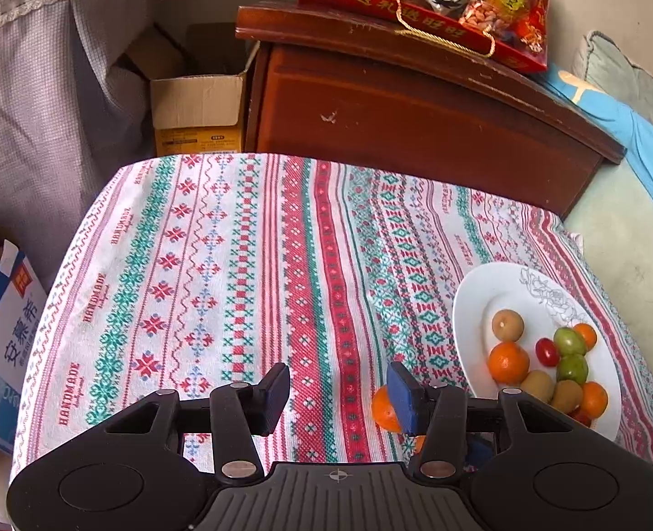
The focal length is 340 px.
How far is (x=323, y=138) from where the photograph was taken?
317mm

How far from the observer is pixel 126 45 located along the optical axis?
12.15 inches

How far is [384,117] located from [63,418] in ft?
1.151

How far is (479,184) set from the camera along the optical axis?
1.214 ft

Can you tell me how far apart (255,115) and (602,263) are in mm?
480

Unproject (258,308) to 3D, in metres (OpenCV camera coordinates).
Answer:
(-0.046, 0.028, 0.225)

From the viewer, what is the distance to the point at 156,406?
83 millimetres

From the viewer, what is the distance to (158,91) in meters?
0.364

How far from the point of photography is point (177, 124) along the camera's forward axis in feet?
1.300

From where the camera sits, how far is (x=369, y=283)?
0.263 m

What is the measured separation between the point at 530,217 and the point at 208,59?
646 mm

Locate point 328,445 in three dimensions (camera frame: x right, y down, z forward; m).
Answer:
(0.000, 0.101, 0.172)

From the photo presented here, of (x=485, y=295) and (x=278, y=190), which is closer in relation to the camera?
(x=485, y=295)

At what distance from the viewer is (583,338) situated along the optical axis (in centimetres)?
23.7

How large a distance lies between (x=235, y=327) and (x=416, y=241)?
17.9 cm

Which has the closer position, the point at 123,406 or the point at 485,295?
the point at 123,406

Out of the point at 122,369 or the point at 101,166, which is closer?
the point at 122,369
